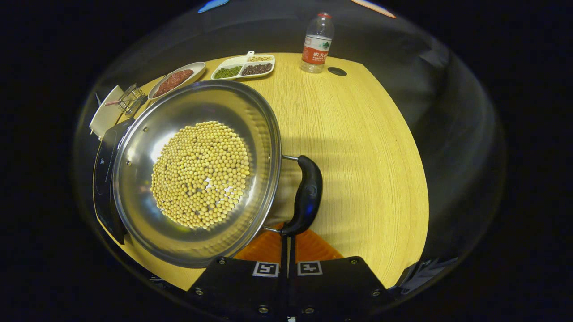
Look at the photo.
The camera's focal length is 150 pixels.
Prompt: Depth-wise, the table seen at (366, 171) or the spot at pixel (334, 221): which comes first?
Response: the spot at pixel (334, 221)

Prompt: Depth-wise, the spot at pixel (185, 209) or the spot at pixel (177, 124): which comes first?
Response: the spot at pixel (185, 209)

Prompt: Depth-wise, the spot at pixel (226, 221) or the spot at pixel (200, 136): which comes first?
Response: the spot at pixel (226, 221)

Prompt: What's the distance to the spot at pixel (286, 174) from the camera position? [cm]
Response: ~18.9 cm

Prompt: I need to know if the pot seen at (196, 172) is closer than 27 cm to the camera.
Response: yes

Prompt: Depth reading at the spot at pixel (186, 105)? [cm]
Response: ~17.9 cm

